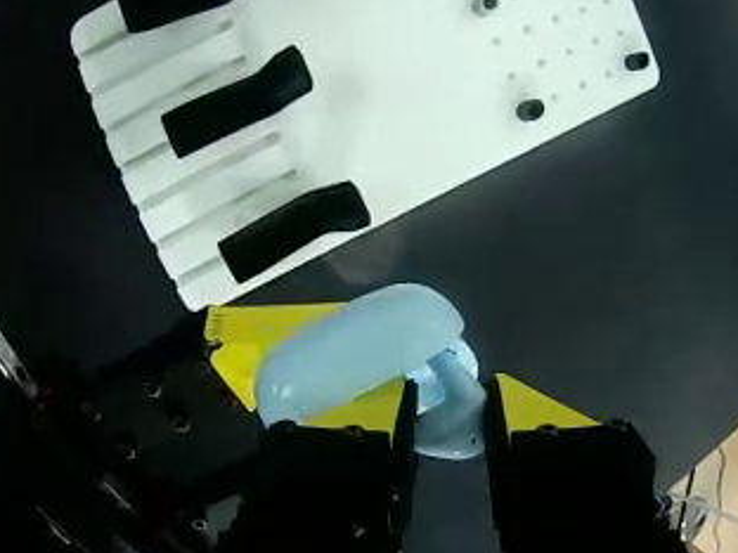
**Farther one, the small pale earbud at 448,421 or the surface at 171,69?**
the surface at 171,69

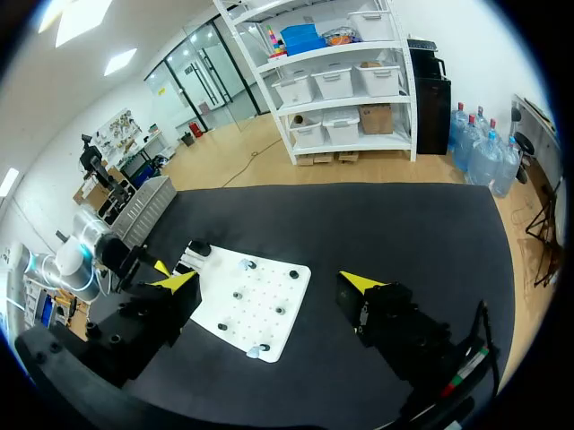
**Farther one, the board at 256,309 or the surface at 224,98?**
the surface at 224,98

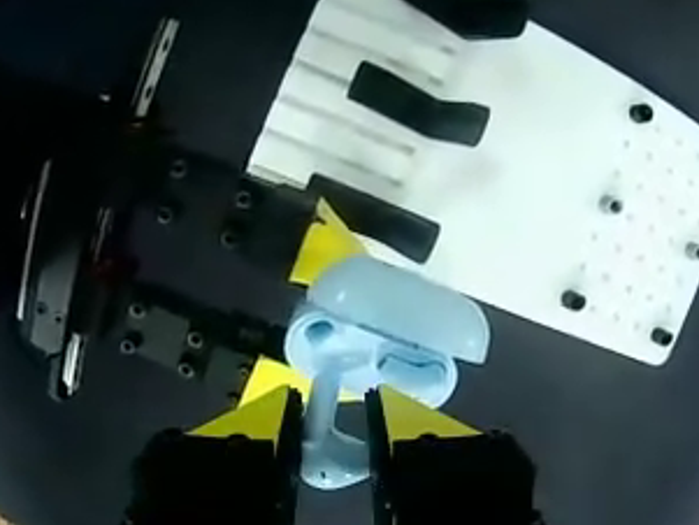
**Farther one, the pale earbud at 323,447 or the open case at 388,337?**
the open case

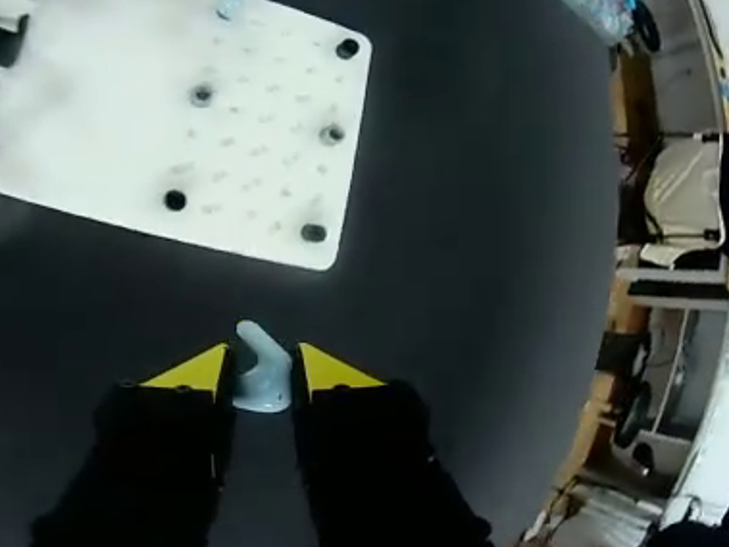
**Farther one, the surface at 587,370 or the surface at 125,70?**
the surface at 587,370

